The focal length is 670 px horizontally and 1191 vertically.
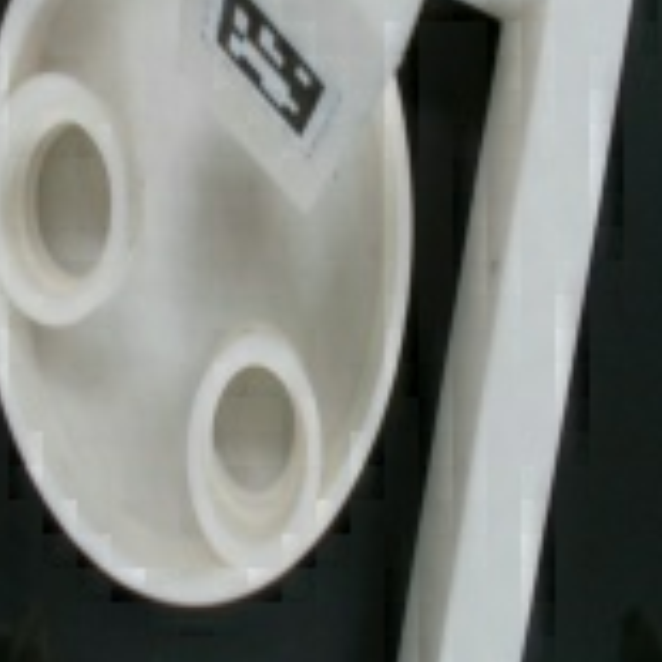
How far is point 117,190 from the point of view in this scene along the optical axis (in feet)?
0.513

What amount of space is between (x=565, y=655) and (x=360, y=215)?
10.0 centimetres

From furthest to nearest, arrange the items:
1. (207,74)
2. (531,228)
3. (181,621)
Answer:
(181,621) → (531,228) → (207,74)

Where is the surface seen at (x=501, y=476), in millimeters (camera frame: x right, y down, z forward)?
(42, 20, 172)

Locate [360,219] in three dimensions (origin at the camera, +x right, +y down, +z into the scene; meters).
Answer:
(0.008, -0.017, 0.183)

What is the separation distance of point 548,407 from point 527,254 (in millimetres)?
22

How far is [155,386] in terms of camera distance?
0.589 feet

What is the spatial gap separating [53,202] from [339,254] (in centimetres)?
7.7

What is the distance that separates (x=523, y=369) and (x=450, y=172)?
0.136 feet

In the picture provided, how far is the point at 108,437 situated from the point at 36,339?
23 millimetres

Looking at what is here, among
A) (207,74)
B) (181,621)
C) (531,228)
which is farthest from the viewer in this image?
(181,621)

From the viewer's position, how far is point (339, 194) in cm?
18.3

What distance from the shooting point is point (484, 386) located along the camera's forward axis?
17.1cm

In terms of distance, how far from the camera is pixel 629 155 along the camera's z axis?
203mm

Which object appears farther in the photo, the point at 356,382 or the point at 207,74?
the point at 356,382

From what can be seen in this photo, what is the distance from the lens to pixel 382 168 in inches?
6.88

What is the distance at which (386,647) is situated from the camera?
7.98 inches

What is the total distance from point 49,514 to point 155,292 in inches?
1.89

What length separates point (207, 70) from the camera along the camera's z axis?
0.146m

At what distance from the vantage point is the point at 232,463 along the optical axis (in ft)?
0.605

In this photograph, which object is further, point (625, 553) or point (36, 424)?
point (625, 553)

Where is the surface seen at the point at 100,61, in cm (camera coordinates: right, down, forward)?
(-6.0, -4.0, 17.3)
